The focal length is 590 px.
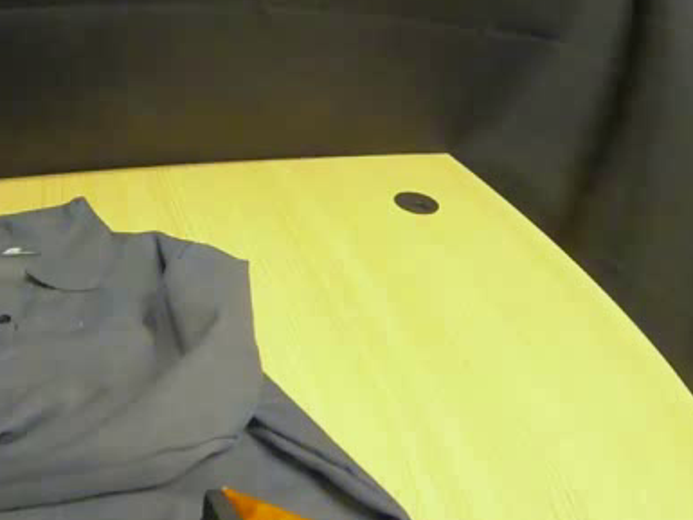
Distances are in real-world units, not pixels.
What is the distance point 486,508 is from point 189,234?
39.4 centimetres

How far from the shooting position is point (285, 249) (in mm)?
553

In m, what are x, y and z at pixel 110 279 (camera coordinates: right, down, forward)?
(-0.209, 0.020, 0.481)

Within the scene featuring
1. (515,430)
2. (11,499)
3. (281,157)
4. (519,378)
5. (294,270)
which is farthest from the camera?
(281,157)

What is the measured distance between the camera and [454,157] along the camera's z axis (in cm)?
83.2

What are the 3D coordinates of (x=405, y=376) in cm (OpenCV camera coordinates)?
(5.0, 9.5, 42.8)

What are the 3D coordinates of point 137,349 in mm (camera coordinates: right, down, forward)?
(-152, 77, 404)

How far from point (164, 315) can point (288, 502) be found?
0.190m

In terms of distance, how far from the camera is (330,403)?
1.287 ft

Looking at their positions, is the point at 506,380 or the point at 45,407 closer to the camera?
the point at 45,407

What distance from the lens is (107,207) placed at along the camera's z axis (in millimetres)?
573

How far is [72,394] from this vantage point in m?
0.346

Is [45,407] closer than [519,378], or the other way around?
[45,407]

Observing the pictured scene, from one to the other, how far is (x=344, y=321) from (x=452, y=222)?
23.9 centimetres

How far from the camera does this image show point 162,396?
326 mm

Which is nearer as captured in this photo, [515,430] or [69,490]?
[69,490]

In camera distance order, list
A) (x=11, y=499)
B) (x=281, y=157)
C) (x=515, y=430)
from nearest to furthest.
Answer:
(x=11, y=499), (x=515, y=430), (x=281, y=157)

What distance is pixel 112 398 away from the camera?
34.7 centimetres

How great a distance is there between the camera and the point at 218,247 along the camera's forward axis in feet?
1.773

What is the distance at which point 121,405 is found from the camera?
32.9 centimetres

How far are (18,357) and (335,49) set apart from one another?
0.501 metres

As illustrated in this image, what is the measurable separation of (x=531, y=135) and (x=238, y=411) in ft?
2.179

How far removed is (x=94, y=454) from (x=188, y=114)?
46.1cm
